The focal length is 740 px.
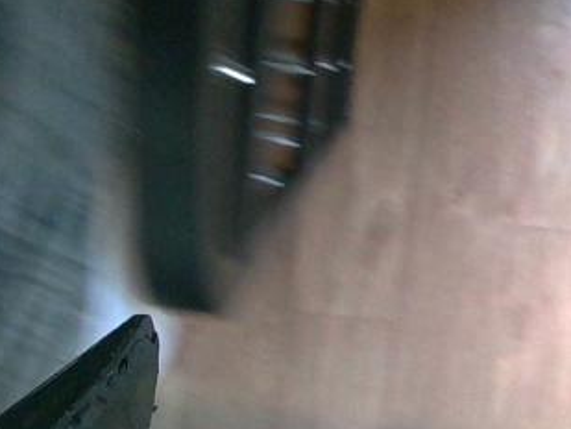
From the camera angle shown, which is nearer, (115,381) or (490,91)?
(115,381)

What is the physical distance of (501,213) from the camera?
2.302 feet

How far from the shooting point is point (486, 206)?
2.305 ft

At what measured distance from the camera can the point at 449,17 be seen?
67.1 centimetres

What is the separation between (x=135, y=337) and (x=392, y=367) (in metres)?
0.675

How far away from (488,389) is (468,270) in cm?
12.5

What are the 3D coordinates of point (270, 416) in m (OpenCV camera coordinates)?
(-0.013, 0.205, 0.769)

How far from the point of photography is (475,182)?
0.700 meters

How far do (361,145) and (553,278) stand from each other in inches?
9.14

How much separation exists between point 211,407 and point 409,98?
1.211 feet

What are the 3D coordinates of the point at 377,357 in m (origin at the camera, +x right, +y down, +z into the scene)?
(0.094, 0.144, 0.745)

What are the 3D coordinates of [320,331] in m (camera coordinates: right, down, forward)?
(0.036, 0.117, 0.748)

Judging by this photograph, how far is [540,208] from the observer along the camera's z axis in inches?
27.36

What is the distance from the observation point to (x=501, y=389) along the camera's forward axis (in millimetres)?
732

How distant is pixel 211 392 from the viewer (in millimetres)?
773

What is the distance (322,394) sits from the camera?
0.759 m

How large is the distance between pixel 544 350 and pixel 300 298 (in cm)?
25.1

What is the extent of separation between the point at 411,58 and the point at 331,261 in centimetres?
21.3

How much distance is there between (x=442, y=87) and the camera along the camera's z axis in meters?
0.686

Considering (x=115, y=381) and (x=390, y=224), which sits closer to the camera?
(x=115, y=381)
